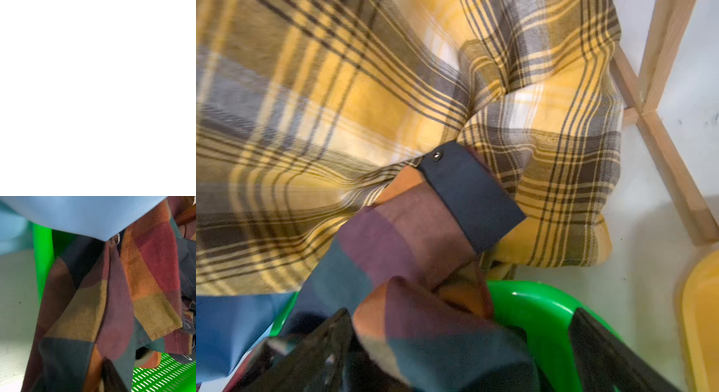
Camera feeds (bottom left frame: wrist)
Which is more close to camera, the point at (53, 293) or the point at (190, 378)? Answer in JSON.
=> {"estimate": "point at (53, 293)"}
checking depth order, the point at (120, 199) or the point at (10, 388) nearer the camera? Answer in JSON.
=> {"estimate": "point at (120, 199)"}
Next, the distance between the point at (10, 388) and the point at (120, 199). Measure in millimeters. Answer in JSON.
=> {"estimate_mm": 214}
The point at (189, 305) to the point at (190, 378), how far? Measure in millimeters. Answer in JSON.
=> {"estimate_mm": 116}
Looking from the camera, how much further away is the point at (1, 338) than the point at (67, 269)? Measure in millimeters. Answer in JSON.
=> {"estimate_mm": 54}
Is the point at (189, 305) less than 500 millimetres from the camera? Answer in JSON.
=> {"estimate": true}
